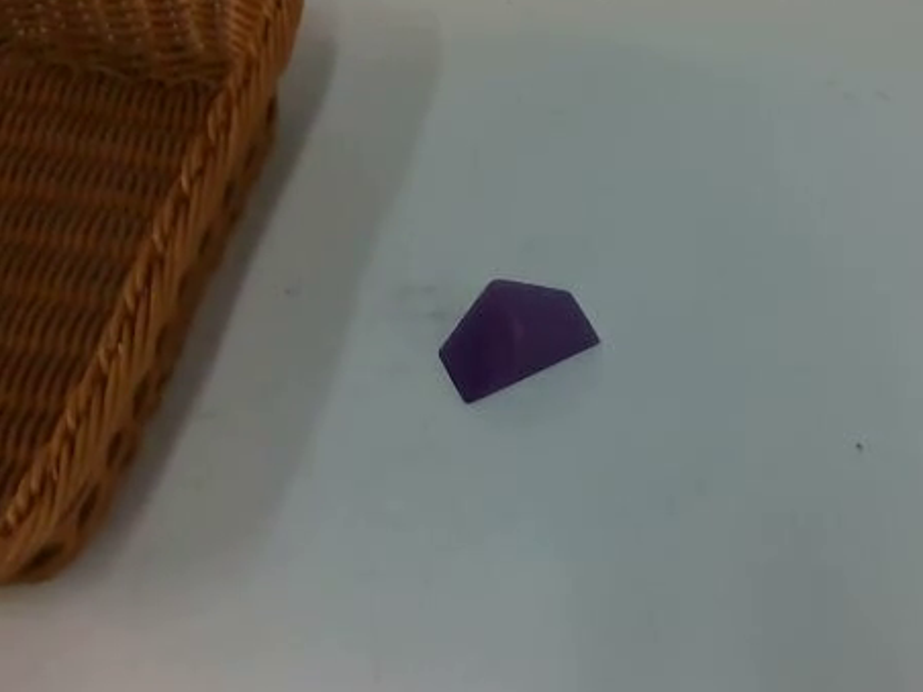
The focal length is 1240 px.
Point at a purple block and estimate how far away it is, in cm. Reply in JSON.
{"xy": [517, 329], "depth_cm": 46.8}
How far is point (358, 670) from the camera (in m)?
0.43
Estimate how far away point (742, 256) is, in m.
0.51
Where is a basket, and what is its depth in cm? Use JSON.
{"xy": [141, 52], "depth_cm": 54.8}
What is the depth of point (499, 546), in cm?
45.5
